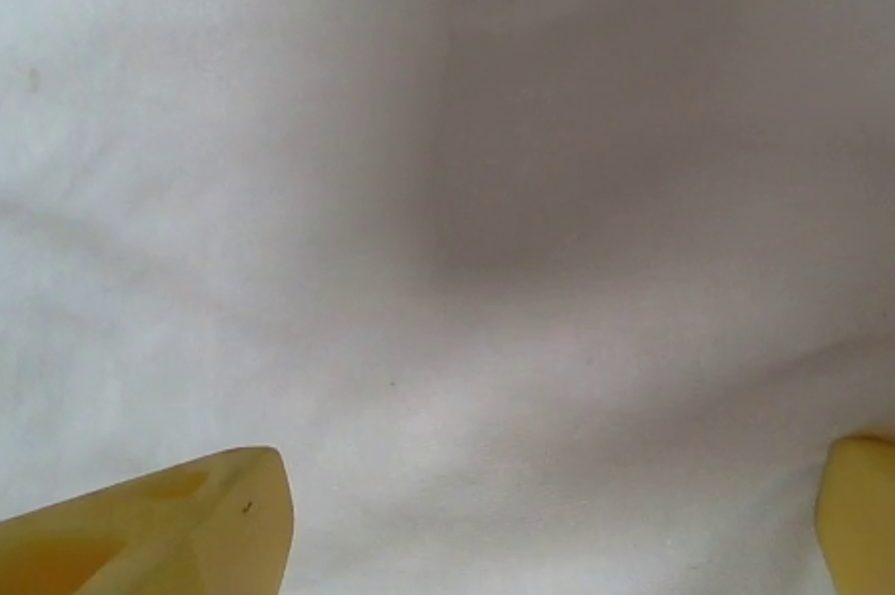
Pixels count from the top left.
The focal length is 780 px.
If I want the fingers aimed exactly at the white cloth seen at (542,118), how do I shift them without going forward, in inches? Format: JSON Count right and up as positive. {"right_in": -0.1, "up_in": 1.3}
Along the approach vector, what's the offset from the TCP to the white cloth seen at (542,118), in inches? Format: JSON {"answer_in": 1.3}
